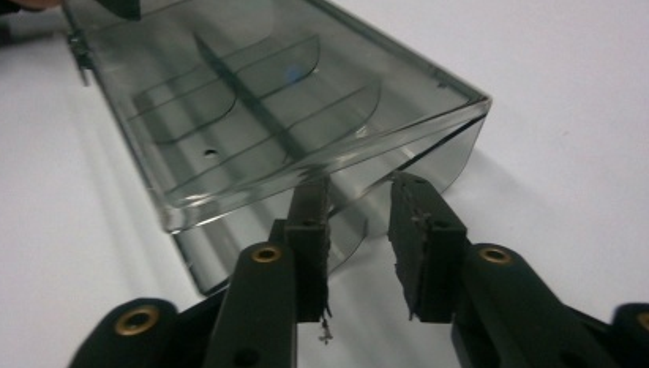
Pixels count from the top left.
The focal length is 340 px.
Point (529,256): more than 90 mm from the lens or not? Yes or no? Yes.
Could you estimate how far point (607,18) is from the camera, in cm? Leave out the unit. 24.9
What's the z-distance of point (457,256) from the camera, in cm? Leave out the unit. 7.4
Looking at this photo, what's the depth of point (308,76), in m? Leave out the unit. 0.227
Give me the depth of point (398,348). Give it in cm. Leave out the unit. 12.7
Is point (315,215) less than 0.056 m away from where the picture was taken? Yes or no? No.
